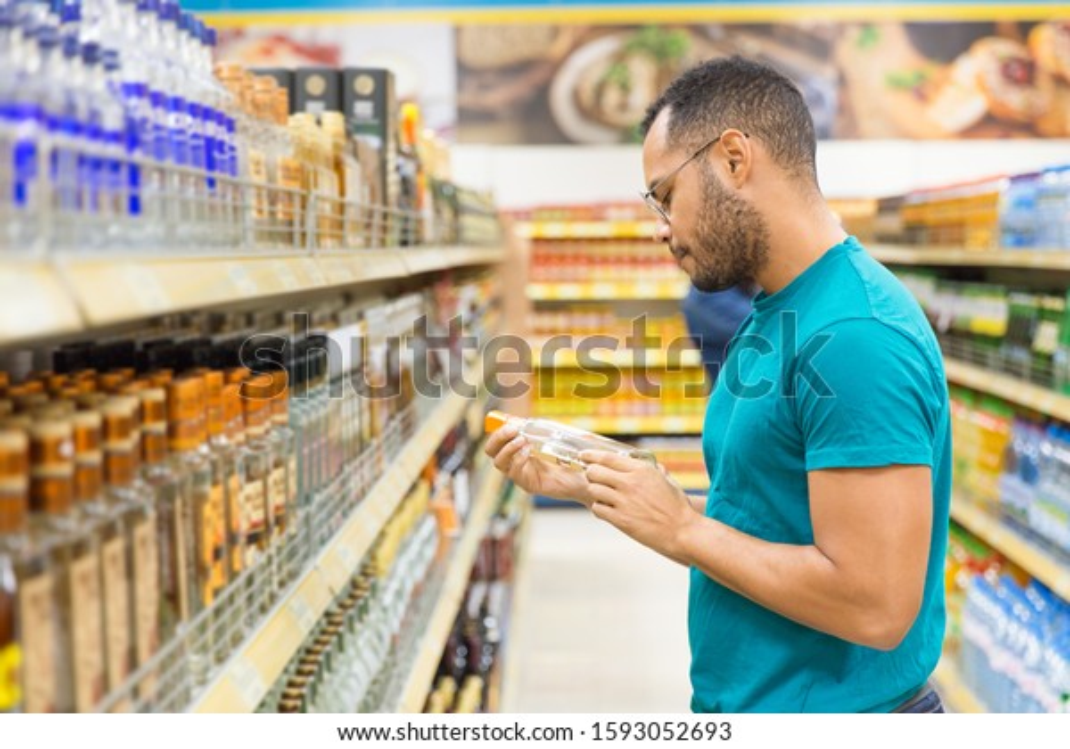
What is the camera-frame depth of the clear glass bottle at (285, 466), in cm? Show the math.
Edges: (279, 371), (289, 578)
Real size parallel to the image plane ≈ 31.8 cm
Size in pixels = sqrt((289 - 279)^2 + (578 - 371)^2) = 207 px
Focal length ≈ 1220 px
Distance from the camera = focal length * real size / size in pixels = 1220 * 31.8 / 207 = 187.4 cm
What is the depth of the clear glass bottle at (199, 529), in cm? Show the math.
Edges: (179, 377), (206, 672)
Real size parallel to the image plane ≈ 34.7 cm
Size in pixels = sqrt((206 - 179)^2 + (672 - 377)^2) = 296 px
Distance from the camera = focal length * real size / size in pixels = 1220 * 34.7 / 296 = 143.0 cm
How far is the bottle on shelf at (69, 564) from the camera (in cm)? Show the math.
Edges: (43, 418), (100, 700)
Real size parallel to the image plane ≈ 25.3 cm
Size in pixels = sqrt((100 - 43)^2 + (700 - 418)^2) = 288 px
Distance from the camera = focal length * real size / size in pixels = 1220 * 25.3 / 288 = 107.2 cm
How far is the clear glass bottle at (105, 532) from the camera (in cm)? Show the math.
Edges: (82, 409), (124, 679)
Real size parallel to the image plane ≈ 26.0 cm
Size in pixels = sqrt((124 - 82)^2 + (679 - 409)^2) = 273 px
Distance from the camera = focal length * real size / size in pixels = 1220 * 26.0 / 273 = 116.2 cm
